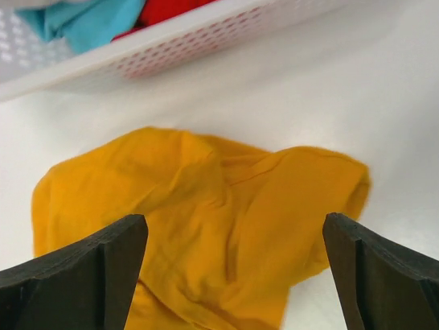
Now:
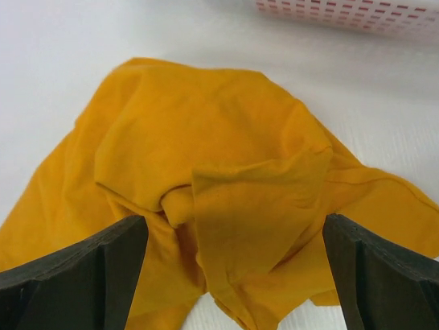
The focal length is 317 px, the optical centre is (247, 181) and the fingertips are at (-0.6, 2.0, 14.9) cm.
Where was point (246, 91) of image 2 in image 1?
[135, 146]
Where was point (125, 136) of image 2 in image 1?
[58, 229]
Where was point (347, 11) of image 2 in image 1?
[196, 43]
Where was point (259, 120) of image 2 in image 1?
[156, 162]
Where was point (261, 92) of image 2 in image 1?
[148, 140]
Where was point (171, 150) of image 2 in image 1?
[93, 221]
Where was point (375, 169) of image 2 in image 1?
[280, 150]
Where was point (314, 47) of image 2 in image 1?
[190, 81]
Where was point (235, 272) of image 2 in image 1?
[189, 288]
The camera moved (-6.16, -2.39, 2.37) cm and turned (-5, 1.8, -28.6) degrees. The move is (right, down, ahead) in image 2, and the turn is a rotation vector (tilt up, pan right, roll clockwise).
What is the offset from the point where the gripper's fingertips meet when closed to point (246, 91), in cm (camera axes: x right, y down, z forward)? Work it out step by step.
In image 1: (135, 146)
Lens distortion: small
Without the rotation = (135, 146) rotated by (5, -1.8, 28.6) degrees = (160, 65)
Disparity in x = 160 - 246 = -86 px
Pixels from centre = 160 - 247 = -87 px
Depth = (focal length * move right - pixels from centre * move ahead) / disparity = (317 * (-6.16) - (-87) * 2.37) / (-86) = (-1952.72 - (-206.19)) / (-86) = -1746.53 / (-86) = 20.3 cm
Right of the camera = (x - centre x) * depth / focal length = (246 - 247) * 20.3 / 317 = -0.1 cm
Down from the camera = (y - centre y) * depth / focal length = (91 - 181) * 20.3 / 317 = -5.8 cm
Offset = (right, down, depth) - fingertips = (-0.1, -5.8, 20.3) - (-0.6, 2.0, 14.9) = (0.5, -7.8, 5.4) cm
Between the fingers? no
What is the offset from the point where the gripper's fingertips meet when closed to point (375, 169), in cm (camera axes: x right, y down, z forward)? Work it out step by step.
In image 1: (280, 150)
Lens distortion: small
Without the rotation = (280, 150) rotated by (5, -1.8, 28.6) degrees = (288, 140)
Disparity in x = 288 - 375 = -87 px
Pixels from centre = 288 - 247 = 41 px
Depth = (focal length * move right - pixels from centre * move ahead) / disparity = (317 * (-6.16) - 41 * 2.37) / (-87) = (-1952.72 - 97.17) / (-87) = -2049.89 / (-87) = 23.6 cm
Right of the camera = (x - centre x) * depth / focal length = (375 - 247) * 23.6 / 317 = 9.5 cm
Down from the camera = (y - centre y) * depth / focal length = (169 - 181) * 23.6 / 317 = -0.9 cm
Offset = (right, down, depth) - fingertips = (9.5, -0.9, 23.6) - (-0.6, 2.0, 14.9) = (10.1, -2.9, 8.7) cm
Between the fingers? no
